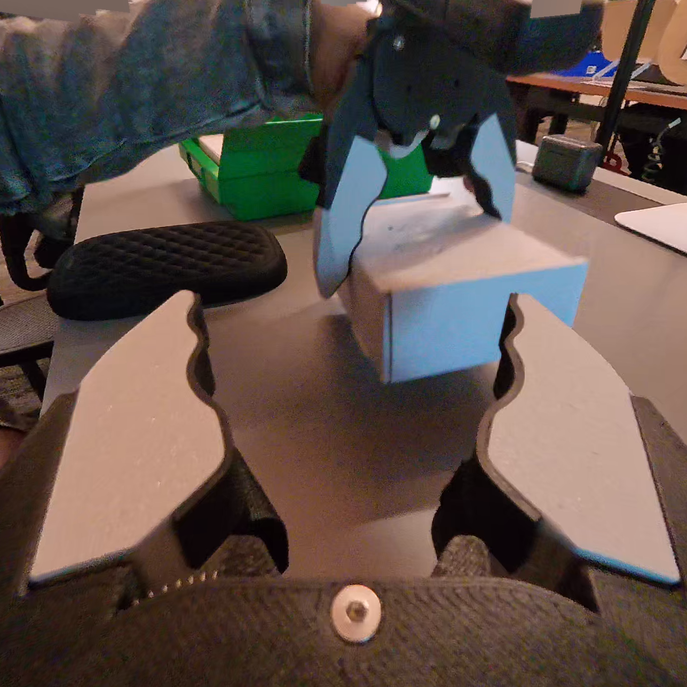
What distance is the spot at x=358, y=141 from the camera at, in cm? 21.5 centimetres
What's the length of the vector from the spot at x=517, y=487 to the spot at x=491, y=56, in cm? 15.2 centimetres
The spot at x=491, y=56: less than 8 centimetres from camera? no
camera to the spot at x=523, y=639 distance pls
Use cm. 4.9 centimetres
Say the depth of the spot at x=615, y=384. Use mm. 89 millimetres
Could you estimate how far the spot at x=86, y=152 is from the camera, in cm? 28.7 centimetres
